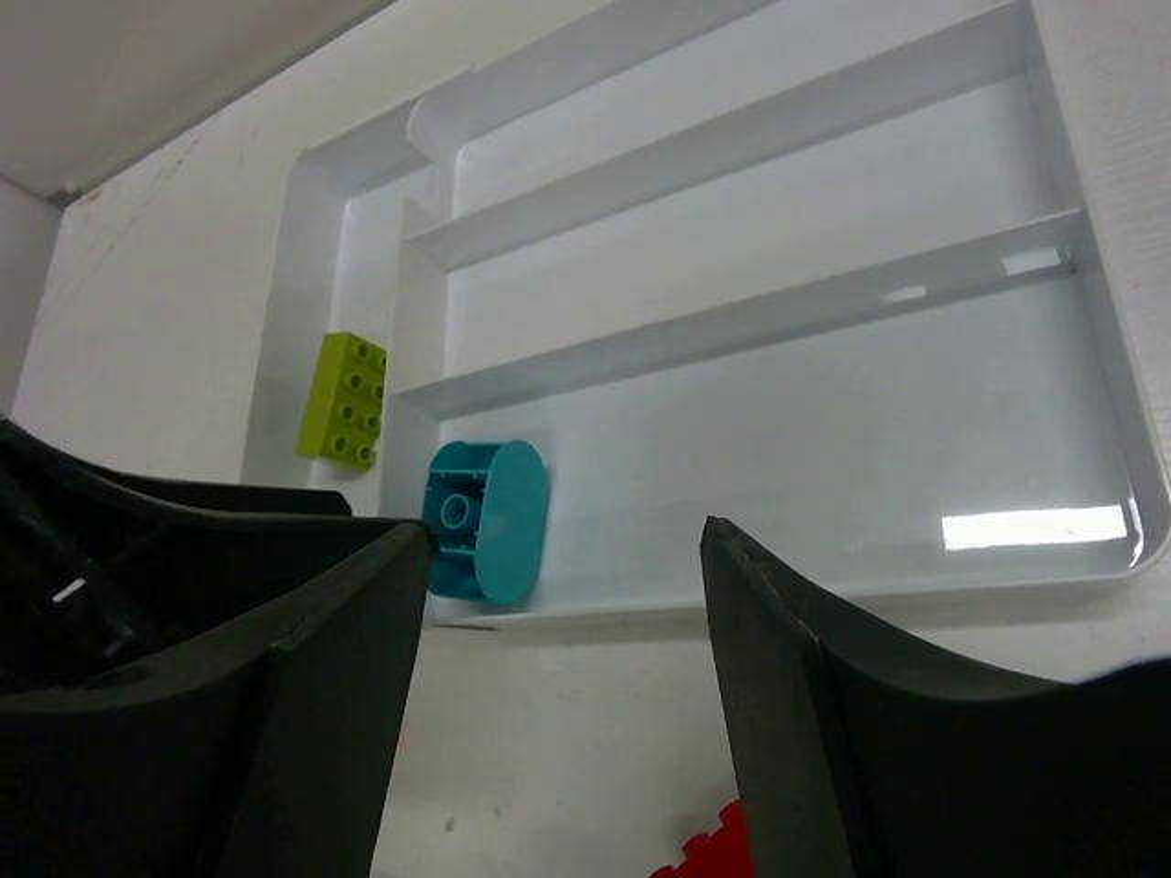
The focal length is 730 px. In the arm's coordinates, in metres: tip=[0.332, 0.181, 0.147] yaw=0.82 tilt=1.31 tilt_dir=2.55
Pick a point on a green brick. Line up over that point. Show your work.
Green brick: pixel (343, 410)
Going straight down, the gripper lands at: (761, 614)
Error right in the picture ≈ -0.187 m
Error up in the picture ≈ 0.111 m
Picture right, in the arm's axes = (cos(yaw), sin(yaw)) = (cos(0.82), sin(0.82)) = (0.682, 0.731)
Picture up, in the arm's axes = (-sin(yaw), cos(yaw)) = (-0.731, 0.682)
Move = error right × picture right + error up × picture up = -0.187 × (0.682, 0.731) + 0.111 × (-0.731, 0.682) = (-0.209, -0.061) m
New position = tip + move = (0.332, 0.181) + (-0.209, -0.061) = (0.123, 0.120) m
Length of the move = √((-0.209)² + (-0.061)²) = 0.218 m
Lined up to begin with (within 0.02 m)? 0.218 ≥ 0.02, so no
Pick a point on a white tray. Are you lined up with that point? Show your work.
White tray: pixel (754, 256)
Going straight down, the gripper lands at: (761, 614)
Error right in the picture ≈ 0.015 m
Error up in the picture ≈ 0.135 m
Picture right, in the arm's axes = (cos(yaw), sin(yaw)) = (cos(0.82), sin(0.82)) = (0.682, 0.731)
Picture up, in the arm's axes = (-sin(yaw), cos(yaw)) = (-0.731, 0.682)
Move = error right × picture right + error up × picture up = 0.015 × (0.682, 0.731) + 0.135 × (-0.731, 0.682) = (-0.088, 0.103) m
New position = tip + move = (0.332, 0.181) + (-0.088, 0.103) = (0.244, 0.284) m
Length of the move = √((-0.088)² + 0.103²) = 0.135 m
Lined up (within 0.02 m)? 0.135 ≥ 0.02, so no
